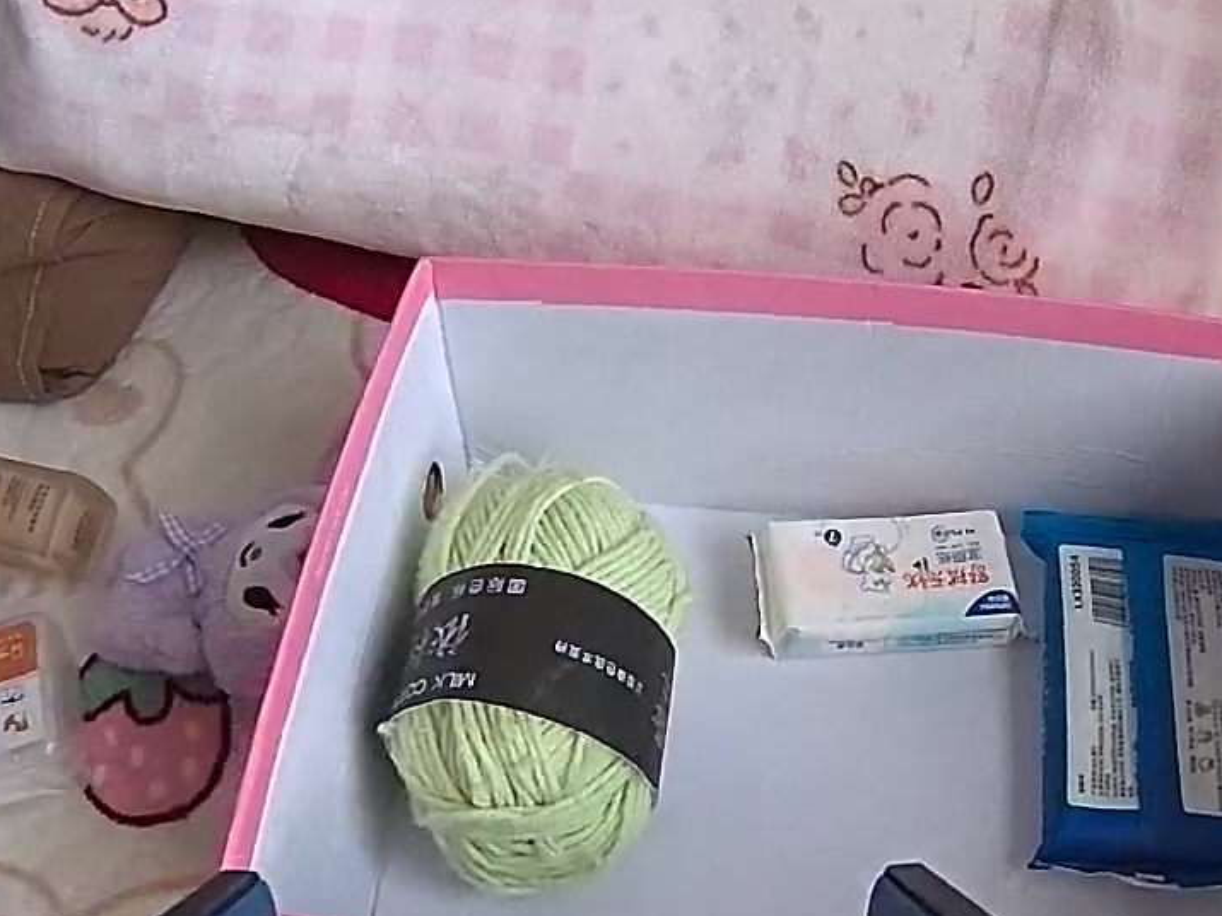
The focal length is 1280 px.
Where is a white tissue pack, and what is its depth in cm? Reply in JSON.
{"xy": [893, 587], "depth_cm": 38.9}
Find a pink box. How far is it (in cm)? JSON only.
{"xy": [858, 322], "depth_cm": 35.3}
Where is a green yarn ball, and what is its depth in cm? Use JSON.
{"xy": [537, 658], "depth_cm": 32.3}
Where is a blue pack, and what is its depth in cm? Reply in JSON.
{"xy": [1157, 698], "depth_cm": 35.8}
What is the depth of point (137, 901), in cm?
36.7
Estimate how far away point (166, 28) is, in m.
0.395
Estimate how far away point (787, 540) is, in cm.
40.1
